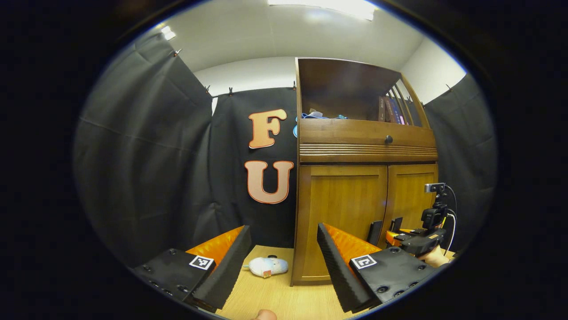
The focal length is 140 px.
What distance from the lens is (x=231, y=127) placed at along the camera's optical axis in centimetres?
104.7

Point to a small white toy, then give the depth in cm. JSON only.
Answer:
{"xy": [267, 266], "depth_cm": 49.0}

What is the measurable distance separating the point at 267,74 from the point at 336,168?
6.995 feet

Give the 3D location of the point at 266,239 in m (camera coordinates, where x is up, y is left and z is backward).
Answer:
(-0.660, 0.123, -0.912)

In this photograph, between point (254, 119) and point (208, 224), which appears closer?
point (208, 224)

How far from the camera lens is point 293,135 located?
37.51 inches

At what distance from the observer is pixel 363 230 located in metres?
0.35

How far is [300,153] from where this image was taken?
1.345 feet

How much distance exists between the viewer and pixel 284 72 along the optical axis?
1.77m

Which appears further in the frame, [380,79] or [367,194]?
[380,79]

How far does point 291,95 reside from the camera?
1.05 metres

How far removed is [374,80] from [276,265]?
126.7 cm

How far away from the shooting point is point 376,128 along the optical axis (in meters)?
0.38

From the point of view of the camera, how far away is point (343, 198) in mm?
380

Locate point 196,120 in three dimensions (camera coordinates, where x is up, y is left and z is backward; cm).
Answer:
(33.8, 62.1, -83.7)

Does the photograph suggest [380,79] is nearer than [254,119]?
Yes

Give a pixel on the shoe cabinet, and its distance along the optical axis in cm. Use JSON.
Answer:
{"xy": [364, 142], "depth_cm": 38.3}

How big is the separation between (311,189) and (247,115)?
895 mm

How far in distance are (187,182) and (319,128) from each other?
0.81 metres
